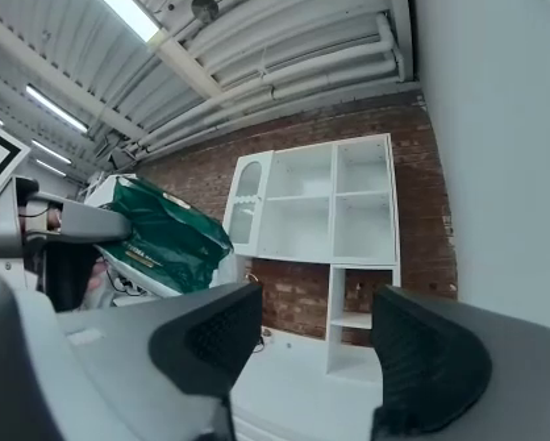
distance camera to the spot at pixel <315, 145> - 1.04 m
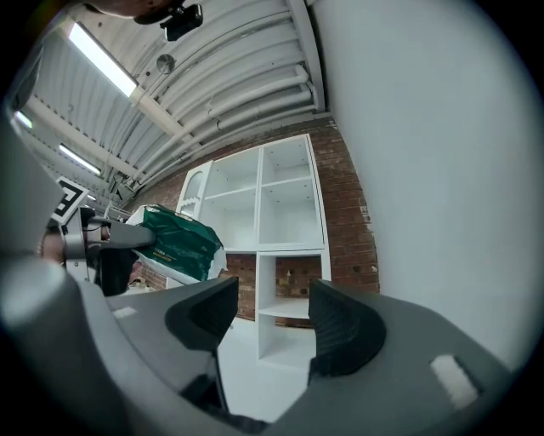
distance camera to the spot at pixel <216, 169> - 0.89 m
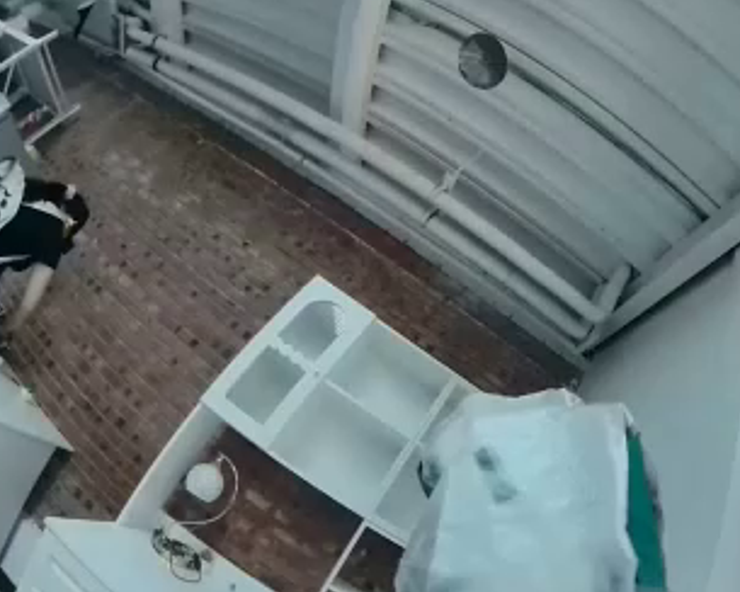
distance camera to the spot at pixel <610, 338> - 1.73 m
